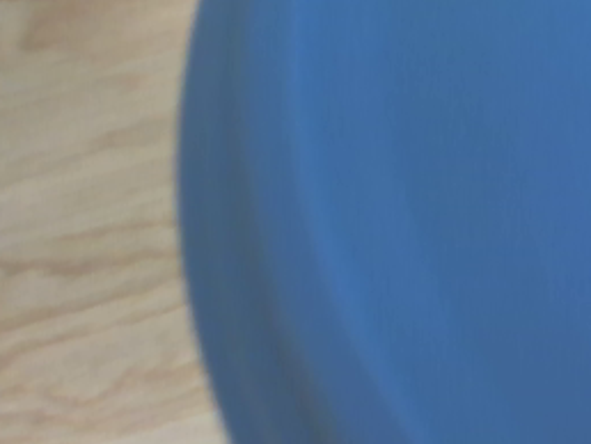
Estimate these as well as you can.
- measured depth of the point at (152, 406): 13in
- the point at (156, 243) depth (from camera): 13in
- point-to-point distance the point at (129, 213)–the point at (154, 49): 2in
